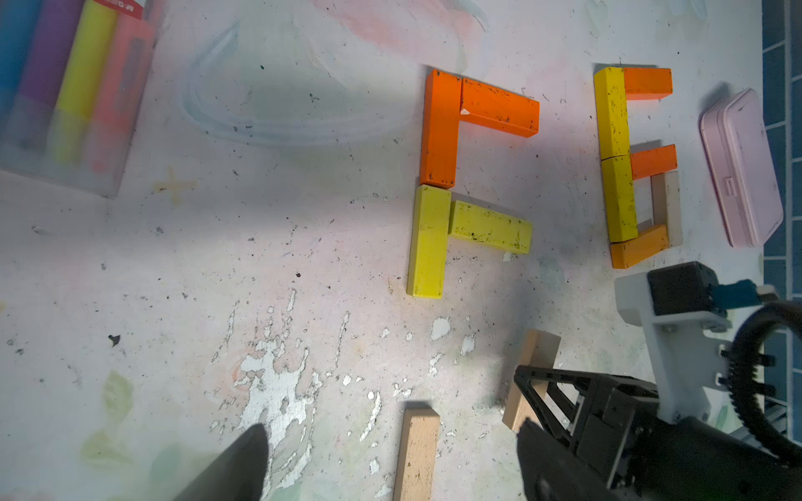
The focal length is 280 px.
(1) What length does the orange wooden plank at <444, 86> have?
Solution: 9.3 cm
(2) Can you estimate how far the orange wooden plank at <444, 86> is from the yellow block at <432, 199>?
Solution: 9.3 cm
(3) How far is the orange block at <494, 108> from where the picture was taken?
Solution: 26.0 cm
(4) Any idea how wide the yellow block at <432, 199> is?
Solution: 3.2 cm
